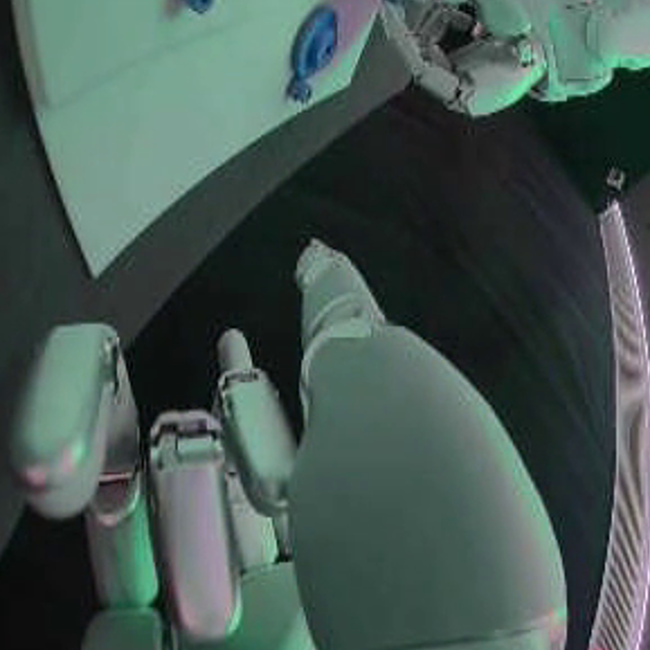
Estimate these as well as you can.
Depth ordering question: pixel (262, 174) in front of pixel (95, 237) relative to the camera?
no
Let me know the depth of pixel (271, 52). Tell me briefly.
8.7 inches or so.
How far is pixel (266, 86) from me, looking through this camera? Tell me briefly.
Close to 9.8 inches.
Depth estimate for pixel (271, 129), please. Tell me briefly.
Close to 12.0 inches.
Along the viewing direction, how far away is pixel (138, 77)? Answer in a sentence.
The depth is 5.2 inches.
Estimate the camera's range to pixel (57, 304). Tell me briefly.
Approximately 6.5 inches.
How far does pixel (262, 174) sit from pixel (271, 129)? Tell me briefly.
Close to 2.4 inches.
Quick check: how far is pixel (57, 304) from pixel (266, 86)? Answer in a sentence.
It comes to 8.9 inches.
